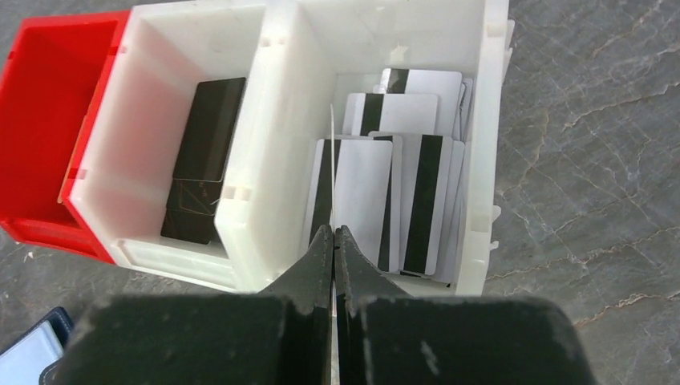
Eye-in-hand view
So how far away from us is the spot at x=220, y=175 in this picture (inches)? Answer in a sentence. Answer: The z-distance from the camera to the spot at x=220, y=175 is 10.0 in.
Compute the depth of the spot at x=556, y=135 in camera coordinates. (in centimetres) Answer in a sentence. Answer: From where the picture was taken, the spot at x=556, y=135 is about 21.3 cm away.
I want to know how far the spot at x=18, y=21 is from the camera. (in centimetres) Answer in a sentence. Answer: Relative to the camera, the spot at x=18, y=21 sits at a depth of 42.9 cm.
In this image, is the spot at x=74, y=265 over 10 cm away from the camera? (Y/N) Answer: Y.
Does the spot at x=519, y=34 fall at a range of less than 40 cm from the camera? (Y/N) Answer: Y.
